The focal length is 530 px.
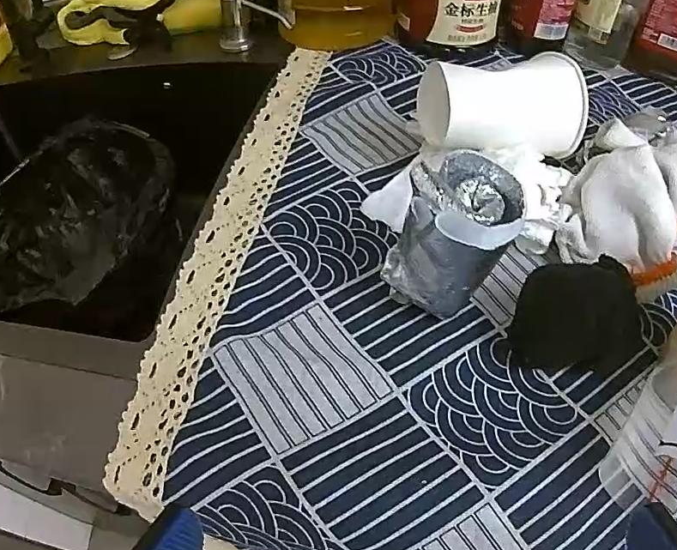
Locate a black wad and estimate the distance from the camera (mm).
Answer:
[575, 313], 252 mm

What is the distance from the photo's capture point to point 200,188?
0.62m

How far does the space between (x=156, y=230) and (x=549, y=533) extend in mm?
372

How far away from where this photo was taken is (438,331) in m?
0.30

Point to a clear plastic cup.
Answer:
(673, 442)

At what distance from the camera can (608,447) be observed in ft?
0.81

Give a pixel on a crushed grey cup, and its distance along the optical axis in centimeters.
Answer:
[459,236], 21.7 centimeters

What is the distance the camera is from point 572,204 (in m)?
0.31

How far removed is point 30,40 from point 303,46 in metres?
0.35

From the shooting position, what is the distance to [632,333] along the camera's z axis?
0.25 metres

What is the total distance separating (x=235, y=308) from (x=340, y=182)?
0.384 feet

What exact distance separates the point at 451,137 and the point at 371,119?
12.8 centimetres

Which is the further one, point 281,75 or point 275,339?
point 281,75

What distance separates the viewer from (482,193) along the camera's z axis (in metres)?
0.24

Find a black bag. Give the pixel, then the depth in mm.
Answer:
(64,219), 568 mm

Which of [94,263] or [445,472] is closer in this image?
[445,472]

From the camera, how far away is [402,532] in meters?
0.23

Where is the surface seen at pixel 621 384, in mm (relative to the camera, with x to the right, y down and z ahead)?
(163, 60, 270)

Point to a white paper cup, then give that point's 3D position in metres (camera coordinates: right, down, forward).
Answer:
(502, 100), at (0.091, -0.105, 0.289)

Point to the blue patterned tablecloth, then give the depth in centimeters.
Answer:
(382, 407), 27.0 centimeters

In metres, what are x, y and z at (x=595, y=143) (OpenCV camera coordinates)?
(0.167, -0.093, 0.317)

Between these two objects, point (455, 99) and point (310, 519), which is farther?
point (455, 99)

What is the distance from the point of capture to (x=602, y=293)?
9.87 inches
